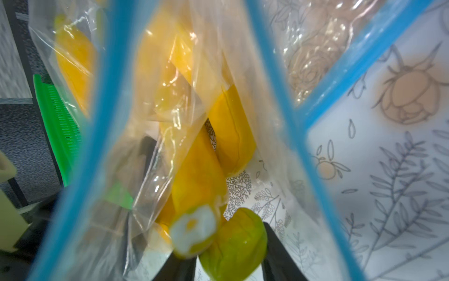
In the wrist cam, what up/down offset separates the end effector's pointing axis from the blue zip strip at (x=389, y=24)? Give it in inches.
Up: 4 inches
Which way should the end effector shift to line up with the blue zip strip at (x=389, y=24), left or right?
Right
